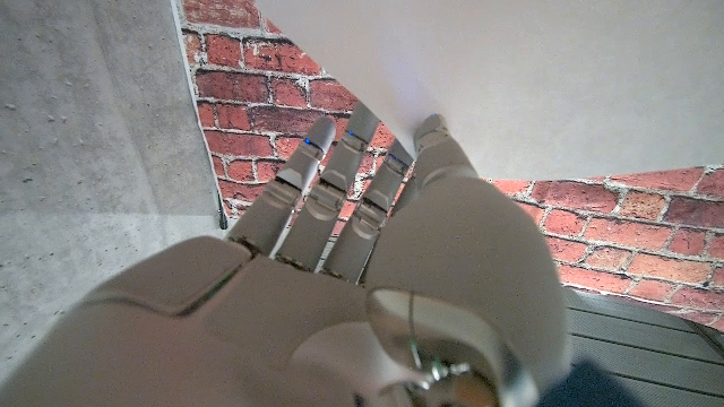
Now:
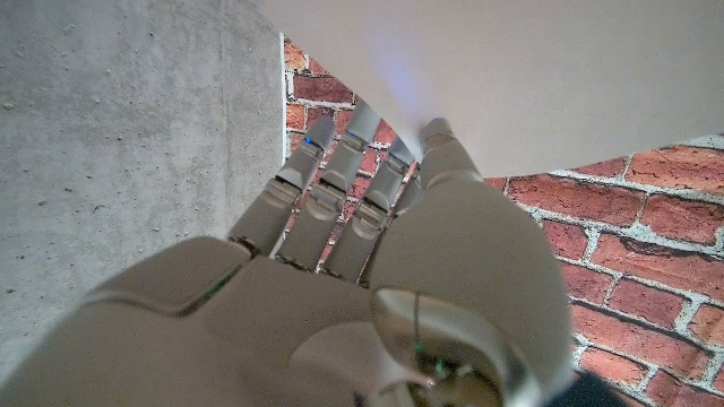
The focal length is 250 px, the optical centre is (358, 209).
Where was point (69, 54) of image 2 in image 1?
out of view
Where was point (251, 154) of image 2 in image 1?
[131, 14]
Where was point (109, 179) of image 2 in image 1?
out of view
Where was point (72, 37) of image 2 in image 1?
out of view
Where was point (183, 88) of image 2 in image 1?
out of view
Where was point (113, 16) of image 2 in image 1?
out of view
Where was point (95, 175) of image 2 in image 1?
out of view
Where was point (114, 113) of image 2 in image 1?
out of view
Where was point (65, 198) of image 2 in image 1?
out of view
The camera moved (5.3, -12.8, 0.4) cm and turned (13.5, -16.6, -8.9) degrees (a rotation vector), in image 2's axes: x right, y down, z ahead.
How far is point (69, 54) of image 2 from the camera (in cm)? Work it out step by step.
Same point in image 1: out of view, so can't triangulate
Depth ≈ 32.9 cm
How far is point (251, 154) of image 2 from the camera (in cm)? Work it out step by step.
Same point in image 1: (131, 14)
Lens distortion: small, but non-square pixels can throw off triangulation
Depth ≈ 62.9 cm
